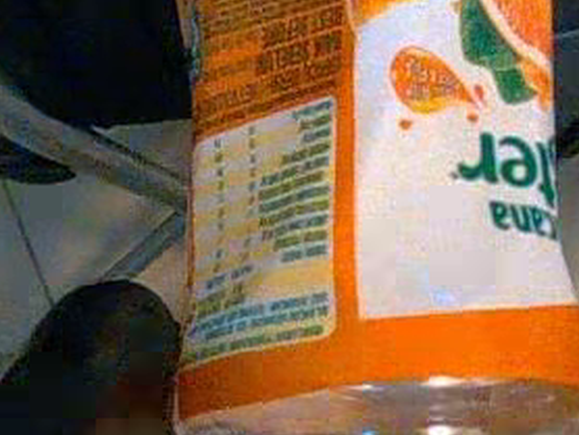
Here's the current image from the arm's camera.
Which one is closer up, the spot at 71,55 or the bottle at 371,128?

The bottle at 371,128

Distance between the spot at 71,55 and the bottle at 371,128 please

242 millimeters

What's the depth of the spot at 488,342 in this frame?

83 millimeters

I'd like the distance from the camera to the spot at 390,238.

84 millimeters

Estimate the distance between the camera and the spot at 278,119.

93 millimeters

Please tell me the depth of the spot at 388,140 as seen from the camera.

87 millimeters

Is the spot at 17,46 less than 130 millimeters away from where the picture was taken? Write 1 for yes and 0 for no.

0

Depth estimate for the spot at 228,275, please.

91 millimeters

